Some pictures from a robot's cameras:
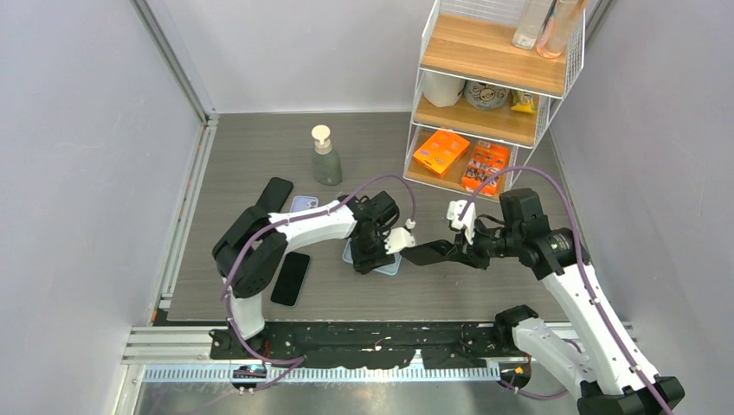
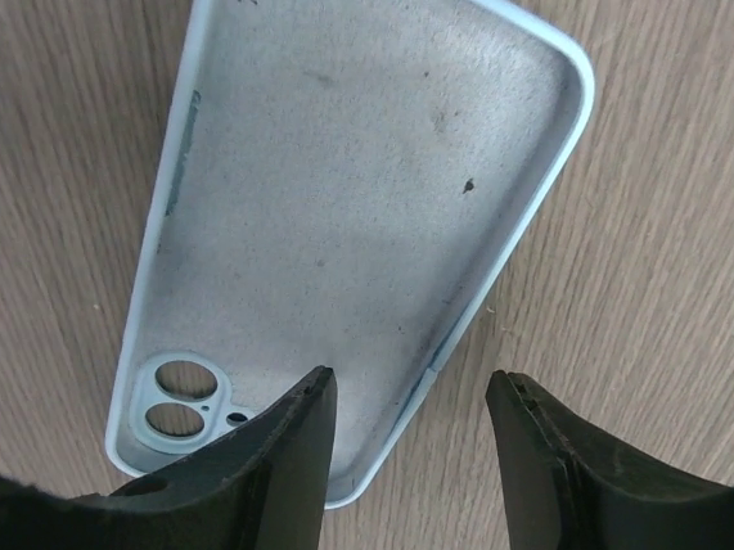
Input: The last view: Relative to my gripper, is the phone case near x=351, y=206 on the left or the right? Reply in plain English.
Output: Relative to the gripper, the phone case near x=351, y=206 is on the left.
